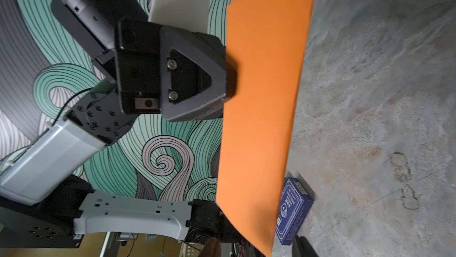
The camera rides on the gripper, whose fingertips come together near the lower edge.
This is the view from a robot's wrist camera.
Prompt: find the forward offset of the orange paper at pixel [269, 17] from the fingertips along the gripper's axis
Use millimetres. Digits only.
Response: 41

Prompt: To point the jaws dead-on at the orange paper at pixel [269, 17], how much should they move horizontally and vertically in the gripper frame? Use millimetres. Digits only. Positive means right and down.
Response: (7, -97)

